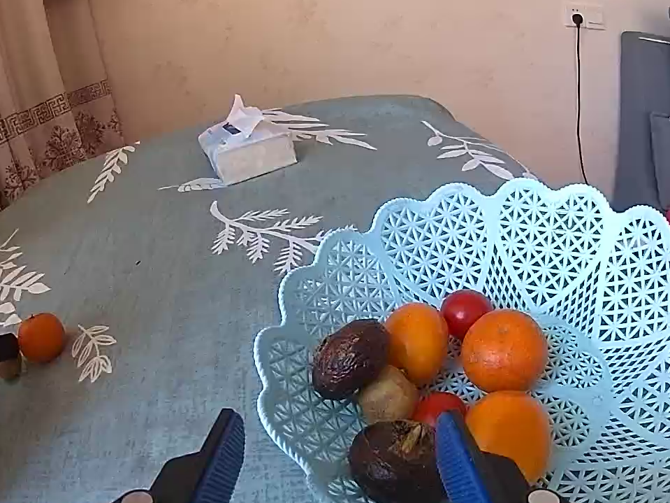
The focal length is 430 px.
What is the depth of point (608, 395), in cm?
17.1
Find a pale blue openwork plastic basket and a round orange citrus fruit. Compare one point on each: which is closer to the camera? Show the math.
Pale blue openwork plastic basket: at (649, 381), depth ≈ 15.8 cm
Round orange citrus fruit: at (416, 327), depth ≈ 19.3 cm
Compare the depths: 15.8 < 19.3
Closer to the camera: pale blue openwork plastic basket
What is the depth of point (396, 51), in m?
1.10
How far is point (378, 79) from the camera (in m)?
1.15
